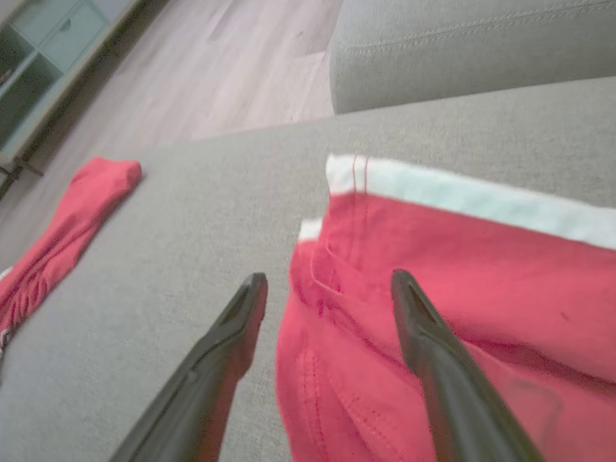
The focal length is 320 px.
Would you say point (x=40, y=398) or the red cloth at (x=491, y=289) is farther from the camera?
point (x=40, y=398)

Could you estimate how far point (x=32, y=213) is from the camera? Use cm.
~148.6 cm

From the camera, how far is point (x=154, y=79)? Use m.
~1.632 m

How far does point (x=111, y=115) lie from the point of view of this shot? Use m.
~1.642 m

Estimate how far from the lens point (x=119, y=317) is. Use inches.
~10.7 in

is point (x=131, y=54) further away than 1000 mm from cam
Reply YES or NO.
YES

